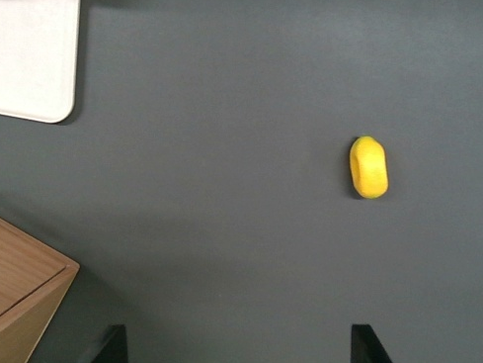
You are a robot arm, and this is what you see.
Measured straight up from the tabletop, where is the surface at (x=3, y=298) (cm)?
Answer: Its height is 13.2 cm.
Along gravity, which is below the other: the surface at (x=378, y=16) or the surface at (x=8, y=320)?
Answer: It's the surface at (x=378, y=16).
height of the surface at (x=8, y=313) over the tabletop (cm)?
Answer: It's 14.7 cm up.
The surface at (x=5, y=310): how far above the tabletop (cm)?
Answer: Its height is 14.6 cm.
